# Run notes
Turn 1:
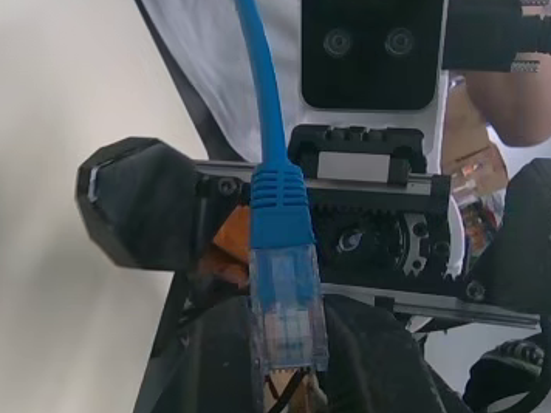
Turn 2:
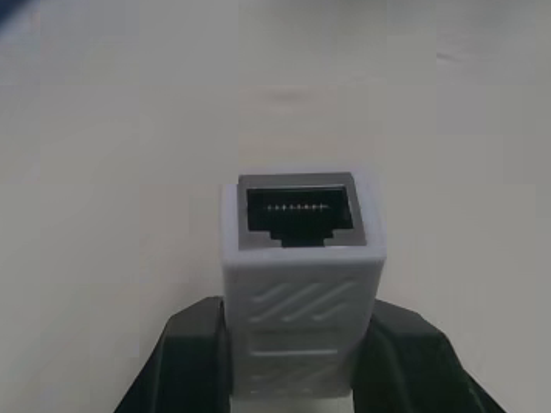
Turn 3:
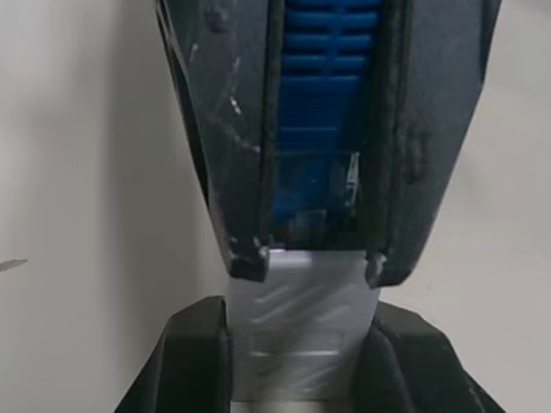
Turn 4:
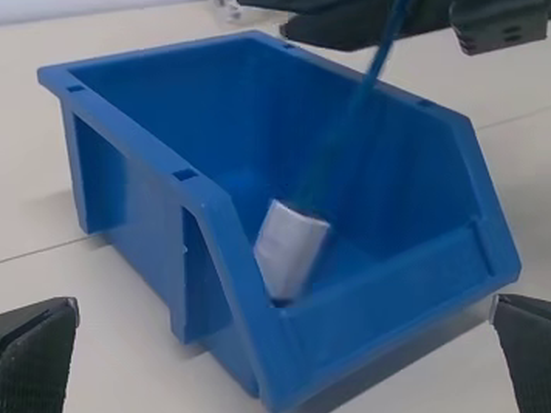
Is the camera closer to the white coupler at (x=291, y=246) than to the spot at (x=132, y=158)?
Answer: No.
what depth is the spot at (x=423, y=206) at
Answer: 25.9 cm.
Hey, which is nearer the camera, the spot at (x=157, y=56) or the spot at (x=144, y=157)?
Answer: The spot at (x=144, y=157).
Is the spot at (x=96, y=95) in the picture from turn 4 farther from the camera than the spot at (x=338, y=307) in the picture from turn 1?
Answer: Yes.
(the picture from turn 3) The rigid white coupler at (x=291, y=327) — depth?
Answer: 8.2 cm.
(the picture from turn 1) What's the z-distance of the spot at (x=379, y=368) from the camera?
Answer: 7.1 cm.
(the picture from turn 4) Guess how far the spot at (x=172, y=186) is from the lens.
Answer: 19.1 cm.
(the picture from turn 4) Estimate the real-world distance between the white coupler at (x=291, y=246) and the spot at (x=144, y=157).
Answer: 8.4 cm.
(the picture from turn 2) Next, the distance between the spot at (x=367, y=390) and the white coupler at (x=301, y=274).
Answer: 2.0 cm.
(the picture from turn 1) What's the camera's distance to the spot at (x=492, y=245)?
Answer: 15.8 cm.
